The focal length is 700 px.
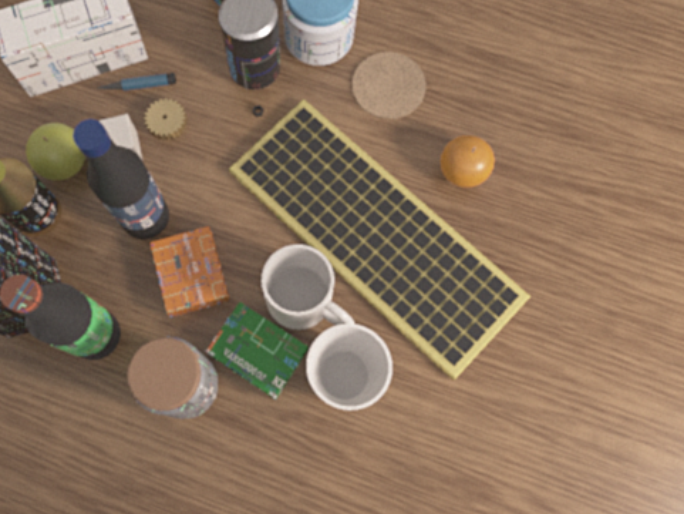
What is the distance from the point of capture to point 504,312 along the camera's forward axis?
0.810 metres

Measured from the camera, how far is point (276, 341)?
2.542 ft

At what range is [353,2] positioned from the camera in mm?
816

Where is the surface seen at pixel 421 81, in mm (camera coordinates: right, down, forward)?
(99, -220, 895)

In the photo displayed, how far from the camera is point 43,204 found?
771 millimetres

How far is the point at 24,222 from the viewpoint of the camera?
76.9 cm

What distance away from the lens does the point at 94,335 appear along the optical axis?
70.5 centimetres

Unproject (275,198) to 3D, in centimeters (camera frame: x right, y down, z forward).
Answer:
(-8.0, -6.9, 83.1)

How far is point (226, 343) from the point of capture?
77.1 centimetres

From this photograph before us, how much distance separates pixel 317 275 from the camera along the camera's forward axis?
822 millimetres

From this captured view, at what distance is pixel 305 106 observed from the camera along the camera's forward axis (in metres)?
0.867

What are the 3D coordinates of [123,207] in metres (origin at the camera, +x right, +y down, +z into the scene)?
(-0.228, -0.052, 0.713)
